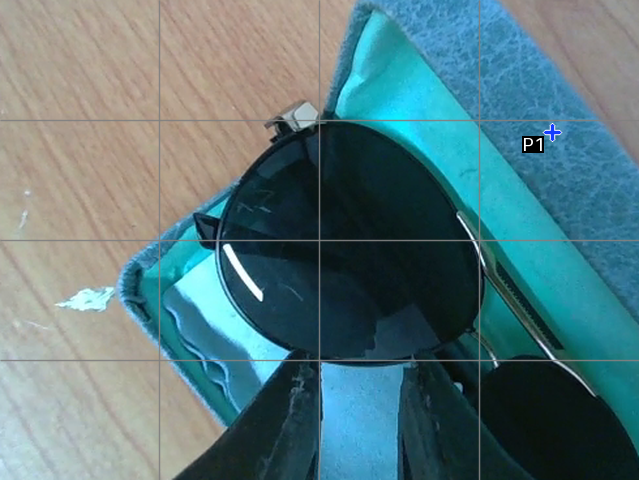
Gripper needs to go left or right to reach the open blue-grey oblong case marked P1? Right.
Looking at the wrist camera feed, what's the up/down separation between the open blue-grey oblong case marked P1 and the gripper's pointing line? Approximately 4.7 centimeters up.
